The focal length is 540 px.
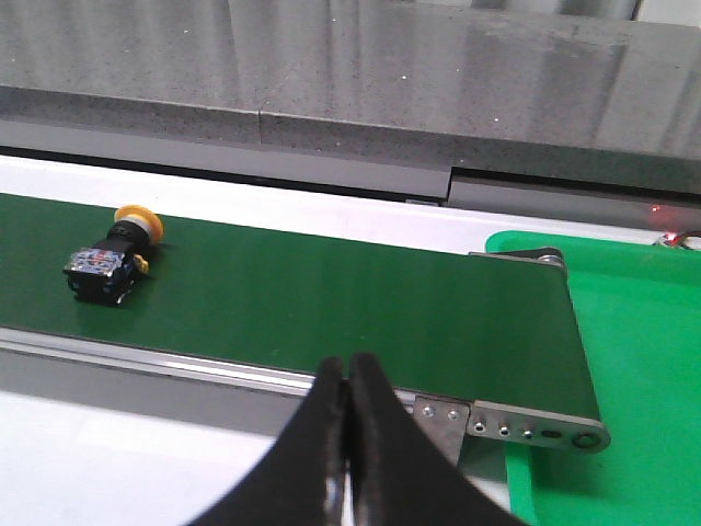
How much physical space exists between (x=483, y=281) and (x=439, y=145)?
0.216m

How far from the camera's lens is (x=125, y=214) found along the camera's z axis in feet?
1.388

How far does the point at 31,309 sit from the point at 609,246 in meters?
0.498

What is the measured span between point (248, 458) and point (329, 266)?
5.91 inches

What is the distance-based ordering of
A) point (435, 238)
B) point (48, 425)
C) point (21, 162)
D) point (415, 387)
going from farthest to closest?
1. point (21, 162)
2. point (435, 238)
3. point (48, 425)
4. point (415, 387)

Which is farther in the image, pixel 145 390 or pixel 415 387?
pixel 145 390

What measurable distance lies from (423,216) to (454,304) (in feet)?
0.771

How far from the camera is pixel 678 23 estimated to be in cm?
102.1

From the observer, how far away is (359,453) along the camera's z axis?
0.084 metres

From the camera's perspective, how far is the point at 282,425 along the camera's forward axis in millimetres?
390

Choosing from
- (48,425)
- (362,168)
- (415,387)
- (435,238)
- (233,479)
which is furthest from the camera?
(362,168)

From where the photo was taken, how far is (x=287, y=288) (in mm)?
403

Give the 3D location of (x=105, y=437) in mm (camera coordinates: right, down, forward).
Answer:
(-168, 131, 379)

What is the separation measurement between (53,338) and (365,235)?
319 millimetres

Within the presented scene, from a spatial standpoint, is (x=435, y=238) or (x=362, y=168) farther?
(x=362, y=168)

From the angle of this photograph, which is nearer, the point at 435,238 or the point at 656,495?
the point at 656,495

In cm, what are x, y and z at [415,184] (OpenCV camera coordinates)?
(7.9, -7.6, 62.3)

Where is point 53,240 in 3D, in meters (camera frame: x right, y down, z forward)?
(-0.239, -0.008, 0.443)

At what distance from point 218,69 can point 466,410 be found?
21.85 inches

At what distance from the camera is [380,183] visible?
629 millimetres

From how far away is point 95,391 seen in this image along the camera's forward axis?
0.410 metres

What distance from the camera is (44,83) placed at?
0.636 m

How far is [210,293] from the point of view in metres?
0.396
